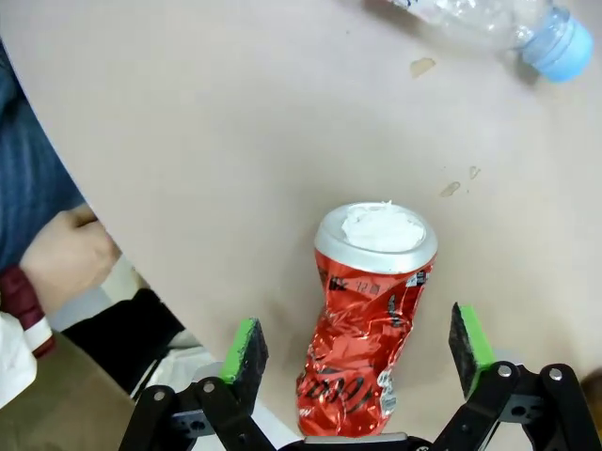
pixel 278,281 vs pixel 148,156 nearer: Pixel 148,156
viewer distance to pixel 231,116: 150 mm
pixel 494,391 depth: 79 mm
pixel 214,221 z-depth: 164 mm
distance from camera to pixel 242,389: 108 mm
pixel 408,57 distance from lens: 149 mm
